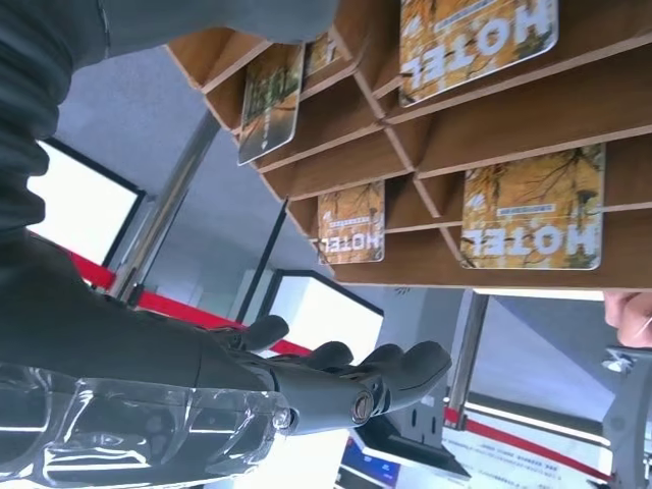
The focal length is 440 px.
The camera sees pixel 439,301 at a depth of 62.5 inches.
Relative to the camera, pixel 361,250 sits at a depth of 9.1 inches.
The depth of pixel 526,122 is 6.0 inches.
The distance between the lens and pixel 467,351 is 78.0 inches.
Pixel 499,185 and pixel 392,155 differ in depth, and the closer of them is pixel 499,185.
